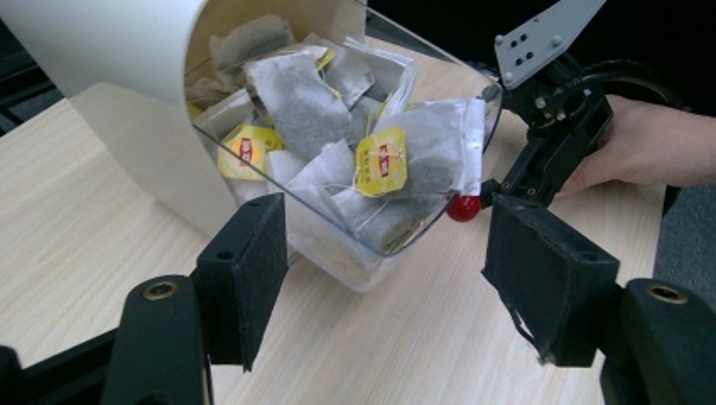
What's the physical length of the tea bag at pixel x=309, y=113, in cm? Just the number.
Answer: 5.2
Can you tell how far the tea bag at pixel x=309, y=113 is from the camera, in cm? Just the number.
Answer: 18.7
